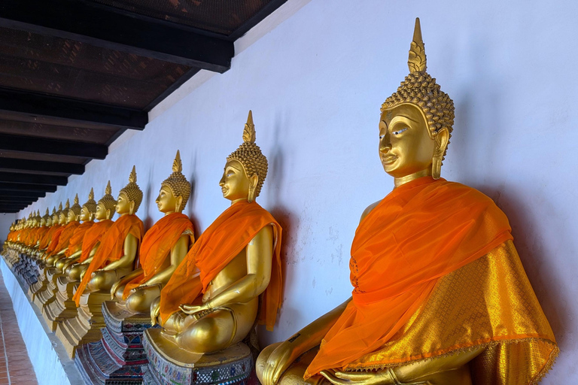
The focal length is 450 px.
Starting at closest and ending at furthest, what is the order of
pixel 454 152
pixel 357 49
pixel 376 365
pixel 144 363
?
pixel 376 365
pixel 454 152
pixel 357 49
pixel 144 363

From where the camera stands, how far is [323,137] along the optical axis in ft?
7.06

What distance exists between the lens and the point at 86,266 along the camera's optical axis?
4.26 metres

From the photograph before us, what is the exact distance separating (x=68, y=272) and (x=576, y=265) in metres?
4.38

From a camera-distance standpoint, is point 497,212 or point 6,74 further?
point 6,74

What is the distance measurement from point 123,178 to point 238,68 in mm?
3129

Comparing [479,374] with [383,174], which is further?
[383,174]

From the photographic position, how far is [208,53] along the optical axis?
10.0 ft

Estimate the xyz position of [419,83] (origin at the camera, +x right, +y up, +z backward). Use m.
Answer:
(0.40, 0.34, -1.39)

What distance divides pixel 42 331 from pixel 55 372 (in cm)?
111

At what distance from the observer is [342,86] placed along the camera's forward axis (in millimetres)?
2061

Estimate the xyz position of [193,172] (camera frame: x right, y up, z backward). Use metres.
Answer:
(-0.75, 0.16, -3.55)

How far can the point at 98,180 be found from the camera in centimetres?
716

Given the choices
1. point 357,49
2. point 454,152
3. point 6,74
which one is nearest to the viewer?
point 454,152

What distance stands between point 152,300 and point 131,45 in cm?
156

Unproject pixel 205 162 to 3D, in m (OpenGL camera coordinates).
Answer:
(-0.61, 0.22, -3.34)

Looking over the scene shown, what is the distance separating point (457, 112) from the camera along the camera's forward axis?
154 cm

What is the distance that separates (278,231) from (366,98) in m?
0.77

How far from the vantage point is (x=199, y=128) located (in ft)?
11.6

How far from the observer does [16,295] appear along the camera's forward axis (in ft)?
25.5

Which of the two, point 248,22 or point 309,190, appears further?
point 248,22

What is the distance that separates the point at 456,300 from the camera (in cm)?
112

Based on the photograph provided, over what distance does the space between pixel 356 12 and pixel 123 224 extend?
9.02 ft
